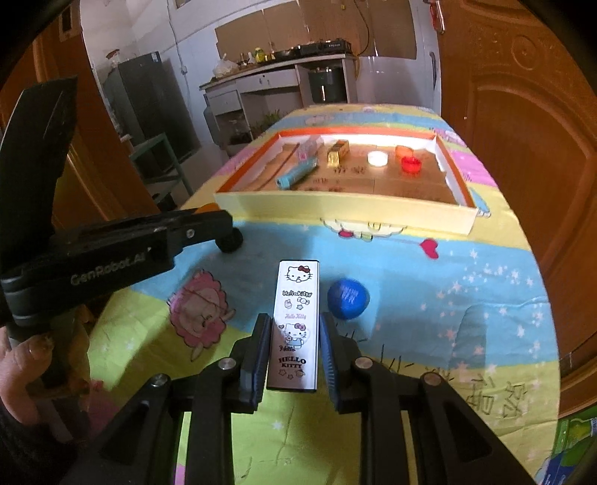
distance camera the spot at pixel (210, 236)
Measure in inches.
5.5 in.

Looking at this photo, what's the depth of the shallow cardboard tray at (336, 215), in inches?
9.2 in.

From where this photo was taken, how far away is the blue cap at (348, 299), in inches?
6.3 in.

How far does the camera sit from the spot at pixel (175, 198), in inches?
62.3 in.

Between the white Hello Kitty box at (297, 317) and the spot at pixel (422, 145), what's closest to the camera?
The white Hello Kitty box at (297, 317).

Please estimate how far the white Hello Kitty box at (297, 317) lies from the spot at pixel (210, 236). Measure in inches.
2.9 in.

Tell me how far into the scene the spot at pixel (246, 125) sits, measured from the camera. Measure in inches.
66.5 in.

